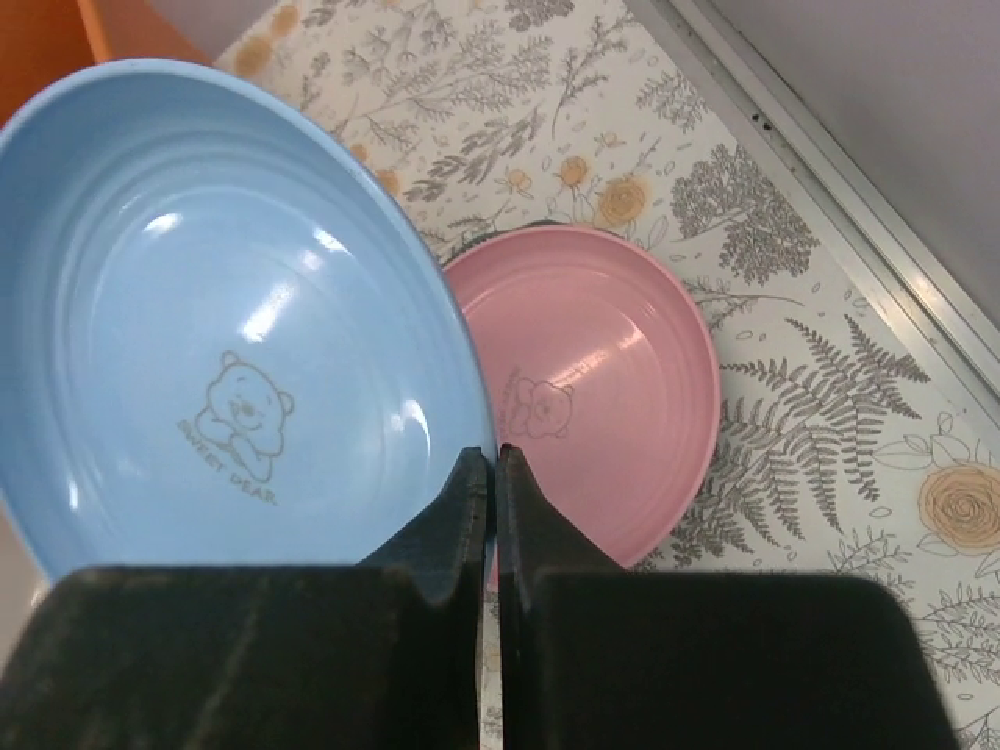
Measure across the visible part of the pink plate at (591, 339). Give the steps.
Actual span ≈ 17.5 cm
Edges: (552, 227), (655, 545)
Span in the image = sqrt((655 - 552)^2 + (545 - 227)^2) = 334 px
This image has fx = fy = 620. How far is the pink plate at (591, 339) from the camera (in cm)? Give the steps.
Depth = focal length * actual span / span in the image = 620 * 17.5 / 334 = 32.5 cm
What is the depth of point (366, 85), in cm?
46.4
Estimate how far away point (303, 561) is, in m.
0.199
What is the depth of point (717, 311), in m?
0.339
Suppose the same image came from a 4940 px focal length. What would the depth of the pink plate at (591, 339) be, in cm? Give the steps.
Depth = focal length * actual span / span in the image = 4940 * 17.5 / 334 = 258.8 cm
